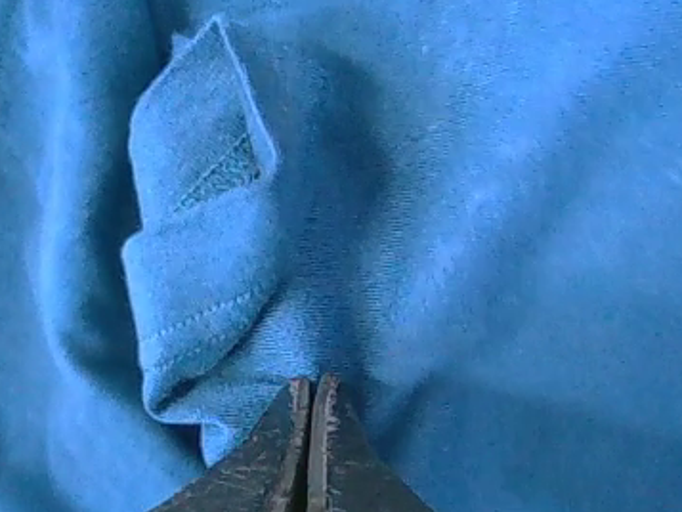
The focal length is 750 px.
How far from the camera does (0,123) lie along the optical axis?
7.69 inches

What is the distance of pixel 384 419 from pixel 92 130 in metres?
0.085

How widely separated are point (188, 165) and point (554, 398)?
0.081 meters

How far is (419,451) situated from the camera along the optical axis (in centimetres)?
15.3

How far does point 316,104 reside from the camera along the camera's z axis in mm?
143

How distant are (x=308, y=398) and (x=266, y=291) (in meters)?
0.020

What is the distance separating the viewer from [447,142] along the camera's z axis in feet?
0.454

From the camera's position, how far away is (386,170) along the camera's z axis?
14.4cm

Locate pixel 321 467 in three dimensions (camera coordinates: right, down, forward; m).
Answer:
(-0.003, 0.028, 0.097)

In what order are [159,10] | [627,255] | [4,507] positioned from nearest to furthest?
[627,255] < [159,10] < [4,507]

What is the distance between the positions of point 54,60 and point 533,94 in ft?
0.331

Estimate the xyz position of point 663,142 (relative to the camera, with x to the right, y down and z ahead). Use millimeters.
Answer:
(53, -19, 125)

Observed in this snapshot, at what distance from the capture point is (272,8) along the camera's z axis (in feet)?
0.515

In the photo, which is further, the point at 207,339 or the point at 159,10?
the point at 159,10

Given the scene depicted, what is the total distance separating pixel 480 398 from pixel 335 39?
0.075 meters

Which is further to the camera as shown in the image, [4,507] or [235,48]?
[4,507]

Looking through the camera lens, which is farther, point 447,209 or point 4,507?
point 4,507

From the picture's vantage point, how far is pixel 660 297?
129 mm

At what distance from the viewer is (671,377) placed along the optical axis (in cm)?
13.2

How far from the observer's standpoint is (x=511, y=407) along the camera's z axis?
0.474 ft

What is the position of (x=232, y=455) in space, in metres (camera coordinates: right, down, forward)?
(-0.015, 0.027, 0.102)

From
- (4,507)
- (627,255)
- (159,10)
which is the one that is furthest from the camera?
(4,507)
